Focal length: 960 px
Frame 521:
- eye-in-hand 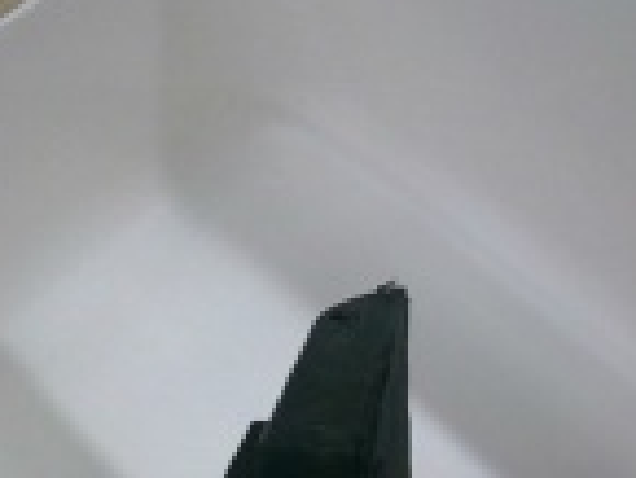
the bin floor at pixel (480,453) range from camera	26 cm.
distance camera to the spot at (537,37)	22 cm.
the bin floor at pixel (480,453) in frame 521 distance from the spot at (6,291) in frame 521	15 cm.
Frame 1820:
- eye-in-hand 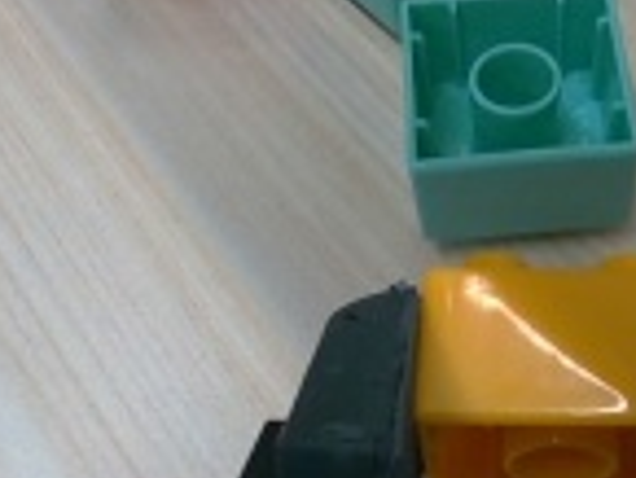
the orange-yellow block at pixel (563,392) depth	9 cm.
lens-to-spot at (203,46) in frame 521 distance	29 cm.
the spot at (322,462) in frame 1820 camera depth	7 cm.
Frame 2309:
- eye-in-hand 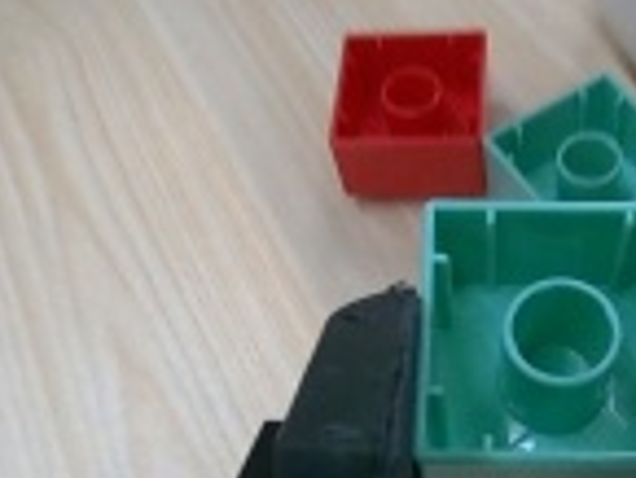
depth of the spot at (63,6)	27 cm.
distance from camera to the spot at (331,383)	8 cm.
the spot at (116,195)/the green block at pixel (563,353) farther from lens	The spot at (116,195).
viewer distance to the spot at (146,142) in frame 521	30 cm.
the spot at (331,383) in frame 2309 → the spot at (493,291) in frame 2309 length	4 cm.
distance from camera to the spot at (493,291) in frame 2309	11 cm.
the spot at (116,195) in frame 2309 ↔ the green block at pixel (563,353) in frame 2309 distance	15 cm.
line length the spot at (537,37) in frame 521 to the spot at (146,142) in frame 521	13 cm.
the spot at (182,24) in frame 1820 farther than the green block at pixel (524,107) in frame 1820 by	5 cm.
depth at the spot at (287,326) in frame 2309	20 cm.
